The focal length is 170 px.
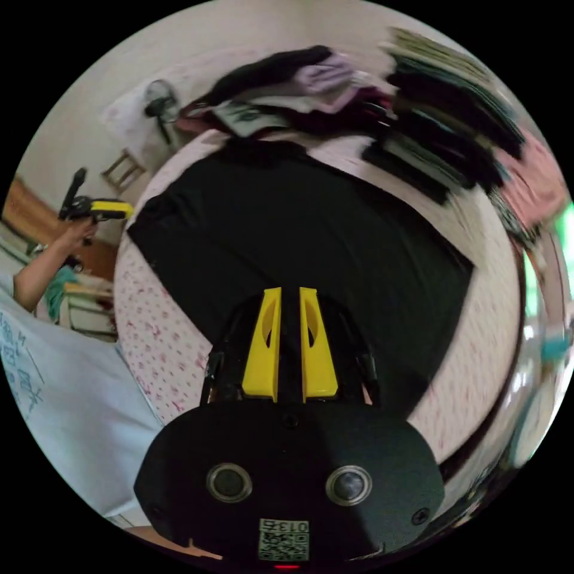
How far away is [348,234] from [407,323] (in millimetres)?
181

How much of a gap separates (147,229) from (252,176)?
29.2 centimetres

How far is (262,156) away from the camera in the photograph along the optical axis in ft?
1.172

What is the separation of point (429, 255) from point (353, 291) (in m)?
0.186

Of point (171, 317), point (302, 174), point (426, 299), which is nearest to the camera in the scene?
point (426, 299)

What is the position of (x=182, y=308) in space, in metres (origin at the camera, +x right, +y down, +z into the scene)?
(-0.194, 0.033, 0.271)

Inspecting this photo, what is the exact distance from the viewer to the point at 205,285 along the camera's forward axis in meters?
0.271

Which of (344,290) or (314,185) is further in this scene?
(314,185)

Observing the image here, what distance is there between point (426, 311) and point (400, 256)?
107 millimetres

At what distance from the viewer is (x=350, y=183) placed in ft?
0.990

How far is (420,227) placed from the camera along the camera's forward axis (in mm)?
265

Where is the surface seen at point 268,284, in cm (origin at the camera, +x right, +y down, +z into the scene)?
(-2.9, -1.0, 25.7)

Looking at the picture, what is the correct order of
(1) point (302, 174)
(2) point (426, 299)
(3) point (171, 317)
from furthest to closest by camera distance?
(1) point (302, 174)
(3) point (171, 317)
(2) point (426, 299)

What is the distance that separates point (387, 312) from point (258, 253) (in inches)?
9.18

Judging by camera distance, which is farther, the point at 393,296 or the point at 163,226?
the point at 163,226

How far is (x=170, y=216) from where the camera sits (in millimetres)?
320

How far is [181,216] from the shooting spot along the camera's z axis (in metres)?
0.316

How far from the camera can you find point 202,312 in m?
0.262

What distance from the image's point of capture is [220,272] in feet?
0.901

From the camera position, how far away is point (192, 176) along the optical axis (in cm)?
35.8

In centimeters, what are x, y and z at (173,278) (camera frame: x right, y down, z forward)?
(-22.3, -2.4, 28.3)

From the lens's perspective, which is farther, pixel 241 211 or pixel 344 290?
pixel 241 211

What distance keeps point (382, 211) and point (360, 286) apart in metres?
0.169
